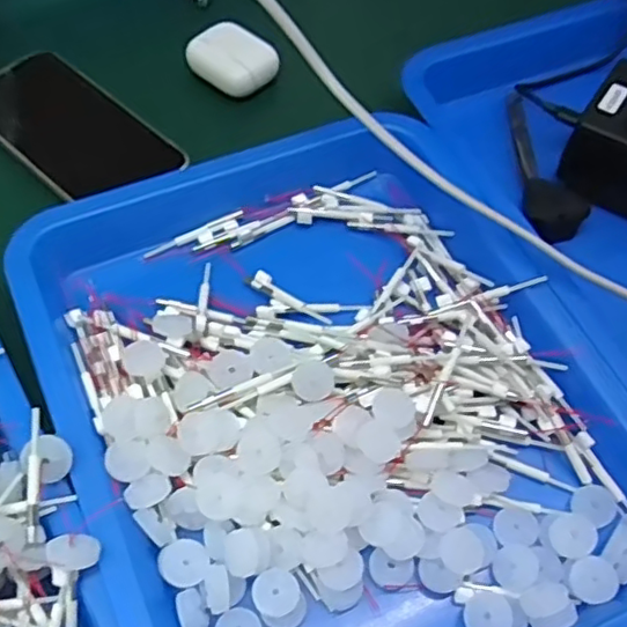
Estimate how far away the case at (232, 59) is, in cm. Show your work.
Endpoints: (197, 34), (268, 84)
Physical size ≈ 6.0 cm
Size in pixels = √((268 − 197)² + (84 − 34)²) = 87 px
Focal length ≈ 680 px
Depth = focal length × physical size ÷ size in pixels = 680 × 6.0 ÷ 87 = 46.9 cm
